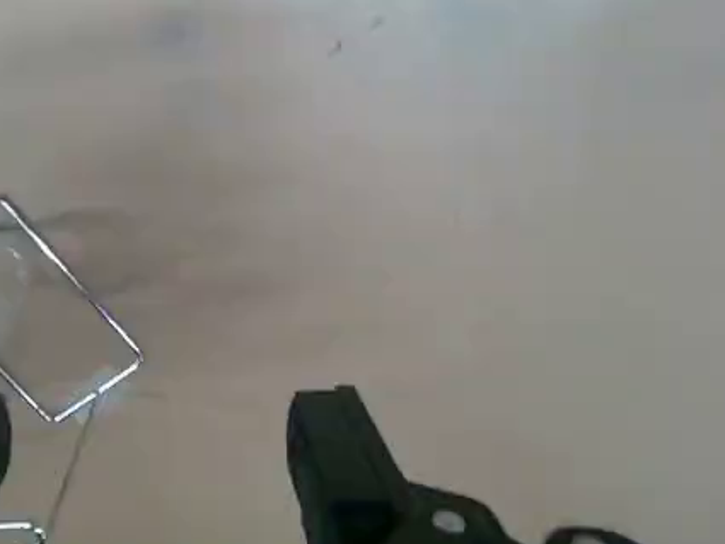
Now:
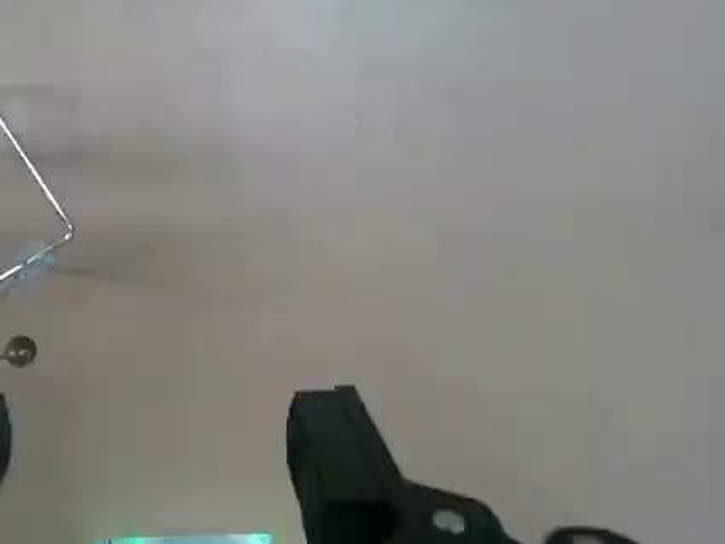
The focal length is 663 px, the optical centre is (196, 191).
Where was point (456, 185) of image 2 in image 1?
[582, 268]
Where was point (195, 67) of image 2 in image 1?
[258, 171]
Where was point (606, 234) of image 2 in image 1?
out of view
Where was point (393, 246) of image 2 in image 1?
[509, 341]
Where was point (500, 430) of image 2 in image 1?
[652, 524]
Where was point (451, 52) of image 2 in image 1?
[568, 118]
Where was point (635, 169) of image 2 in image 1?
out of view
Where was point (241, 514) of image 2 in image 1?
out of view
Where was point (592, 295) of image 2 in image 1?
out of view
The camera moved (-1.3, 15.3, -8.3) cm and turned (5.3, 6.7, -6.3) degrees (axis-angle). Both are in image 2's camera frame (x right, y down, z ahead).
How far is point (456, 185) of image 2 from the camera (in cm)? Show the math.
Match in image 1: (582, 268)
Lens distortion: small
With the camera's turn undone = (582, 268) rotated by (-5.3, -6.7, 6.3) degrees = (477, 361)
Disparity in y = 361 - 185 = 176 px
Pixels from centre = 361 - 191 = 170 px
Depth = (focal length * move down - pixels from centre * move ahead) / disparity = (663 * 15.3 - 170 * (-8.3)) / 176 = (10143.9 - (-1411)) / 176 = 11554.9 / 176 = 65.7 cm
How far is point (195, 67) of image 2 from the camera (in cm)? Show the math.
Match in image 1: (258, 171)
Lens distortion: small
With the camera's turn undone = (258, 171) rotated by (-5.3, -6.7, 6.3) degrees = (179, 235)
Disparity in y = 235 - 67 = 168 px
Pixels from centre = 235 - 191 = 44 px
Depth = (focal length * move down - pixels from centre * move ahead) / disparity = (663 * 15.3 - 44 * (-8.3)) / 168 = (10143.9 - (-365.2)) / 168 = 10509.1 / 168 = 62.6 cm
